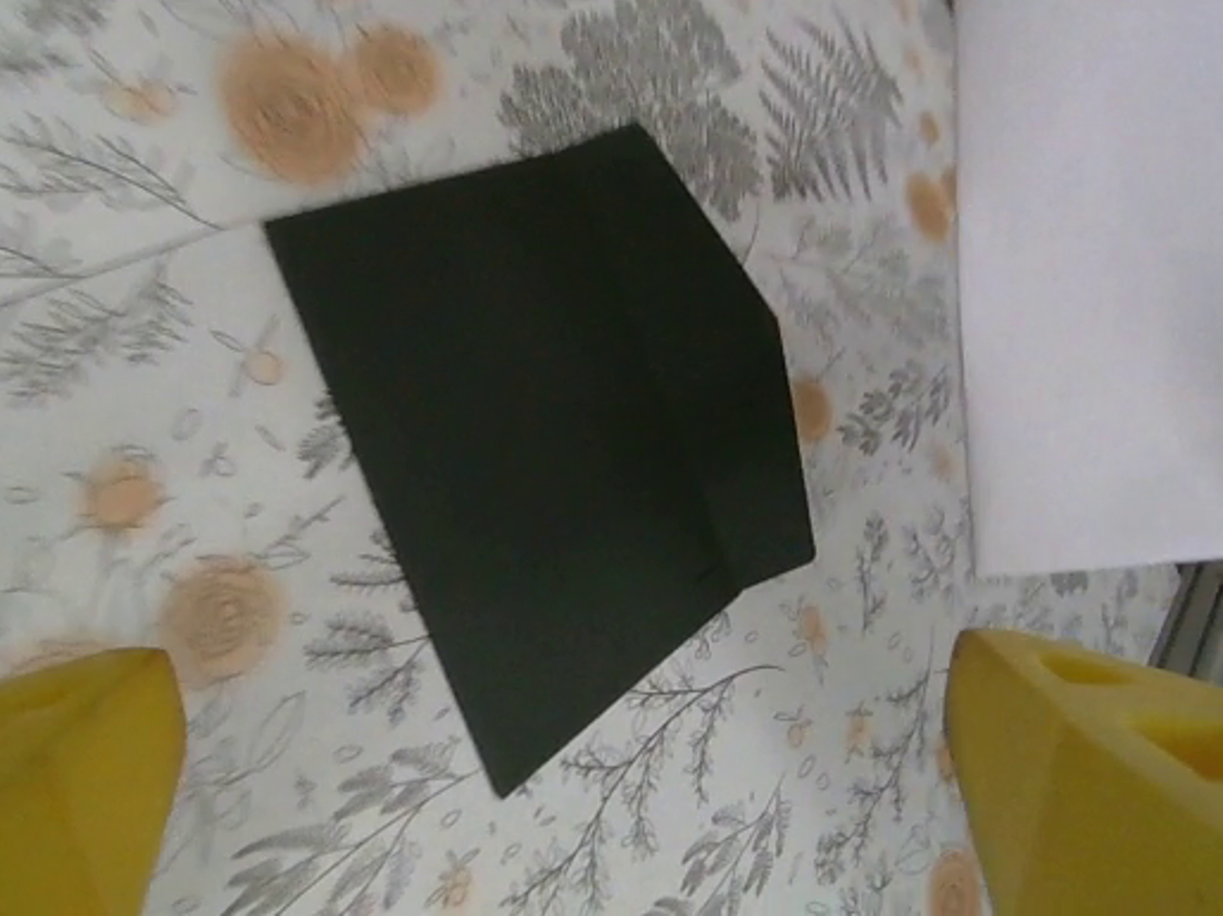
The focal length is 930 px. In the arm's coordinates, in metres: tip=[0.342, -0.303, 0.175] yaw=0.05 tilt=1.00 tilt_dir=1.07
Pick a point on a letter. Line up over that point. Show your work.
Letter: pixel (1126, 229)
Where the gripper would land: (128, 686)
Offset right in the image ≈ 0.125 m
Offset up in the image ≈ 0.081 m
Image right, in the arm's axes = (cos(yaw), sin(yaw)) = (cos(0.05), sin(0.05)) = (0.999, 0.050)
Image up, in the arm's axes = (-sin(yaw), cos(yaw)) = (-0.050, 0.999)
Move = offset right × image right + offset up × image up = 0.125 × (0.999, 0.050) + 0.081 × (-0.050, 0.999) = (0.121, 0.087) m
New position = tip + move = (0.342, -0.303) + (0.121, 0.087) = (0.463, -0.216) m
Distance to move = √(0.121² + 0.087²) = 0.149 m
Lined up already (within 0.02 m)? 0.149 ≥ 0.02, so no
